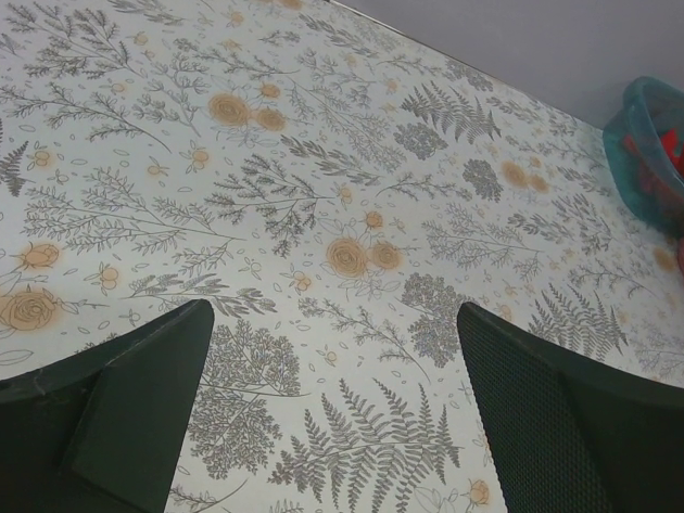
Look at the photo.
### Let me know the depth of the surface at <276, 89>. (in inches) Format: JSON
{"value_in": 17.5}

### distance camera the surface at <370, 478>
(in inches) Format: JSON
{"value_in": 12.2}

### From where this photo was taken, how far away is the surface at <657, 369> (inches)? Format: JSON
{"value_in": 19.4}

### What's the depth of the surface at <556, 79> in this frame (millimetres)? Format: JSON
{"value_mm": 671}

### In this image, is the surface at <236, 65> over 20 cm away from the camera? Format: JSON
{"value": true}

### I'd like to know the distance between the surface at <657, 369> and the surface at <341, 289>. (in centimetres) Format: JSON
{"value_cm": 40.0}

